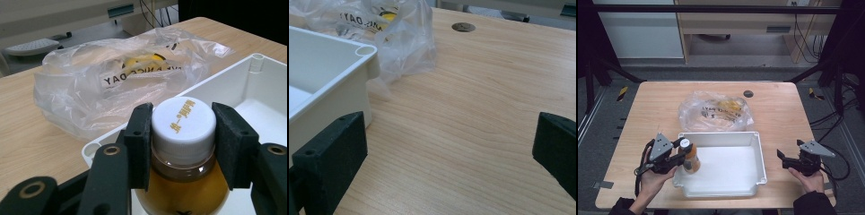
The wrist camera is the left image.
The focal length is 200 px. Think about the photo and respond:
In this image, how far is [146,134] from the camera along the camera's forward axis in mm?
79

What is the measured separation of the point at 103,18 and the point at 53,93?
138.3cm

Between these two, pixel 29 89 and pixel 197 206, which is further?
pixel 29 89

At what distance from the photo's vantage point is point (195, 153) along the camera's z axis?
80mm

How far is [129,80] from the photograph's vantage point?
23.1 centimetres

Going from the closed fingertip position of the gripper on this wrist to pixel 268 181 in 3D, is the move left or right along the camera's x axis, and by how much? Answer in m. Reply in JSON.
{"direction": "right", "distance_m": 0.018}

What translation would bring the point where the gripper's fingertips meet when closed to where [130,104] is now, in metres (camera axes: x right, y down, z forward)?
(-0.034, -0.011, 0.108)

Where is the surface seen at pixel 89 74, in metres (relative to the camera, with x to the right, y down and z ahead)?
(-0.079, -0.049, 0.299)

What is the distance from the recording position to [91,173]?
0.060 metres

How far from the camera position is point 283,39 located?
1.198m

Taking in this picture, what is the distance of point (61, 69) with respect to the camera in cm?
30.1

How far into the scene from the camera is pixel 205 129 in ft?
0.267

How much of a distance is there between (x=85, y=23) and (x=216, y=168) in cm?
154.3

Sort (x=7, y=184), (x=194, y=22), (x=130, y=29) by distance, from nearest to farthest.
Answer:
1. (x=7, y=184)
2. (x=194, y=22)
3. (x=130, y=29)

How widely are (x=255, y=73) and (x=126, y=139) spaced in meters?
0.300

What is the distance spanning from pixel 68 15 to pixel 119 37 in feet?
2.409

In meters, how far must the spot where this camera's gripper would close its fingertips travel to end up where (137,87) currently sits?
0.124

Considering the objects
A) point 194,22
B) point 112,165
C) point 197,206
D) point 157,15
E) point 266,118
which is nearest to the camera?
point 112,165

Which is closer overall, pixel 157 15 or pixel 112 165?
pixel 112 165

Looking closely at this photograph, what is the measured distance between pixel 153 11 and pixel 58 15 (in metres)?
0.741

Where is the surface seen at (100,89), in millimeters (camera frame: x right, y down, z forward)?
(-76, -32, 352)

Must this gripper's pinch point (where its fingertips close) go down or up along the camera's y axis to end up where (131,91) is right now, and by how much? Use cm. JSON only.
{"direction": "up", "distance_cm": 2.7}

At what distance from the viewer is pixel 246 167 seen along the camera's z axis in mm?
71

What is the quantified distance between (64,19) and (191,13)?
88.6cm

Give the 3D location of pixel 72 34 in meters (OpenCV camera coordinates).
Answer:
(-0.754, -0.780, 2.148)

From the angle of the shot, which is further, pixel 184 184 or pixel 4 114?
pixel 4 114

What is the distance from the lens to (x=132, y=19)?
6.111 ft
